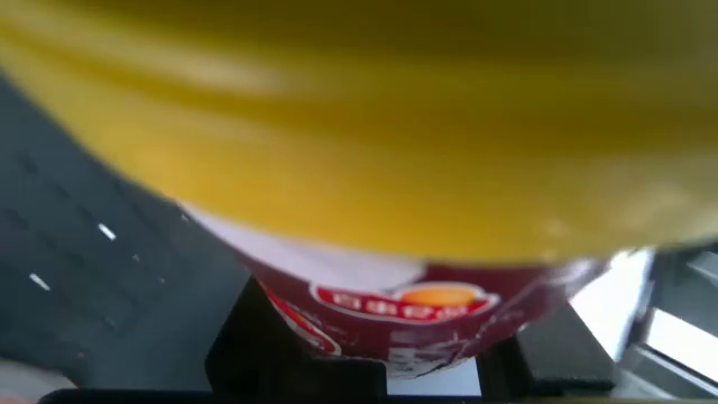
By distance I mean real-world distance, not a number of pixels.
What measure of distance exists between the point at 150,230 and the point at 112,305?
0.222 feet

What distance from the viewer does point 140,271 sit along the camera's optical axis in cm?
29.8

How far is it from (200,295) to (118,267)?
0.233ft

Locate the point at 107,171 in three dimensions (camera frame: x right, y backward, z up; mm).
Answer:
(-159, -236, 23)

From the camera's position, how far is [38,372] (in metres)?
0.25

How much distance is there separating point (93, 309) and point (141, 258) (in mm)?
48

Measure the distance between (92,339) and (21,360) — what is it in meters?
0.04

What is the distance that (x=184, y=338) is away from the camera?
306 millimetres

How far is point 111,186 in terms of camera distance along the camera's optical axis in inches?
9.63

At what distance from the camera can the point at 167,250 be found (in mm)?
311

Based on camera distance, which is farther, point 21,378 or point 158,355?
point 158,355

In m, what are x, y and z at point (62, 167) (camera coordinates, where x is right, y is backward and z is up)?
(-0.171, -0.215, 0.023)

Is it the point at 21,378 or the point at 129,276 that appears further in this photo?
the point at 129,276

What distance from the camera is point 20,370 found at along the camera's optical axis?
0.781 feet

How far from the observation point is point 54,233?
9.04 inches

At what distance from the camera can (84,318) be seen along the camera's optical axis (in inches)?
10.86

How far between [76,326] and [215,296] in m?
0.10

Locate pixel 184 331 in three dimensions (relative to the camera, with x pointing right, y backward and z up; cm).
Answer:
(-14.4, -30.9, -10.3)

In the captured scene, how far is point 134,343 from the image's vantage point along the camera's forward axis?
0.994 feet

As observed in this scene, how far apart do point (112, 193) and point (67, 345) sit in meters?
0.12

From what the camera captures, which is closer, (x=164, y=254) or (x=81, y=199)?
(x=81, y=199)
